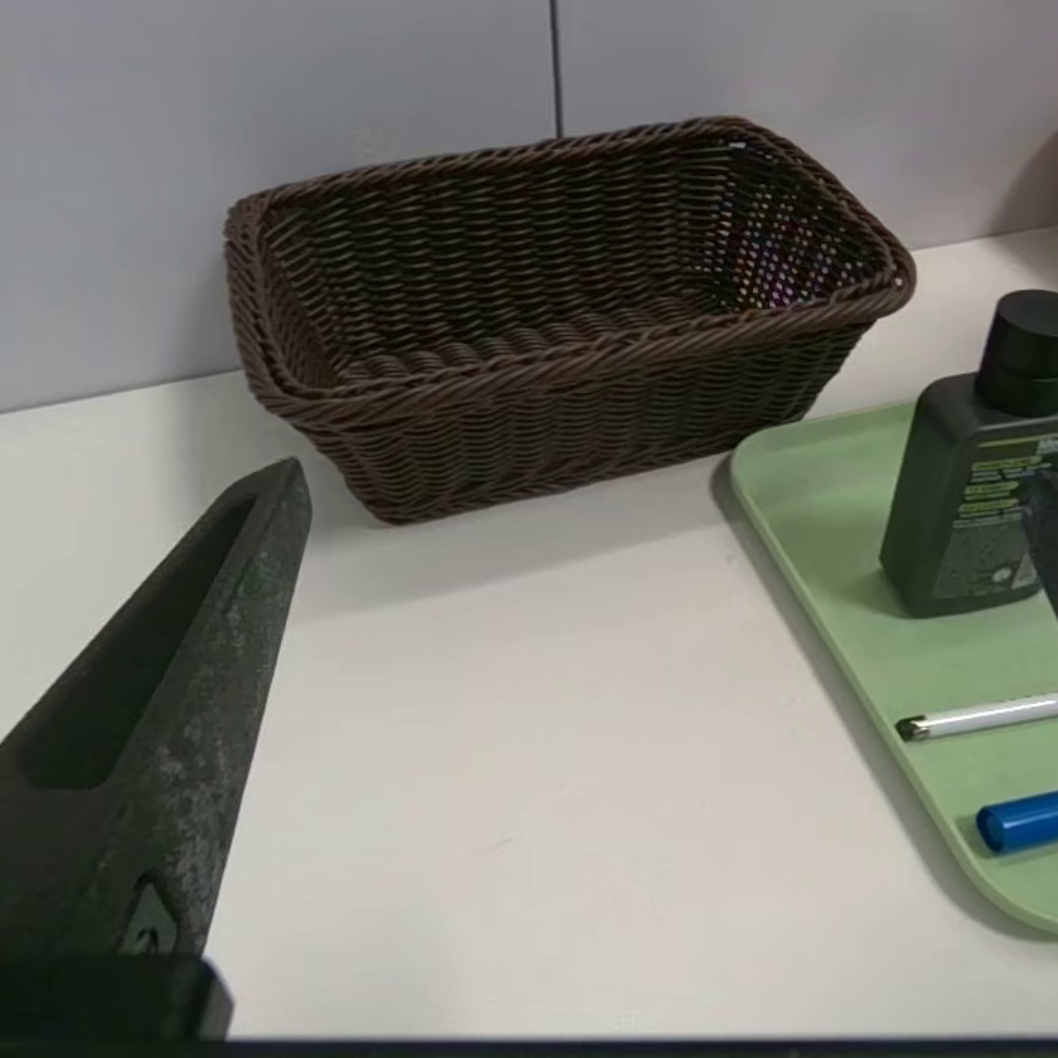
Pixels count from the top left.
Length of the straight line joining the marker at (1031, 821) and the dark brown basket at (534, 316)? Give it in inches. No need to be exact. 15 in
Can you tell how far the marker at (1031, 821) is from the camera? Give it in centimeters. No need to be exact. 32 cm
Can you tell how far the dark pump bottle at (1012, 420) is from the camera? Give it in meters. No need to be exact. 0.34 m
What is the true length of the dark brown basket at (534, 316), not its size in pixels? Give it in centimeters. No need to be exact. 29 cm
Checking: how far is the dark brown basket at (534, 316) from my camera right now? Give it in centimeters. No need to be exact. 57 cm
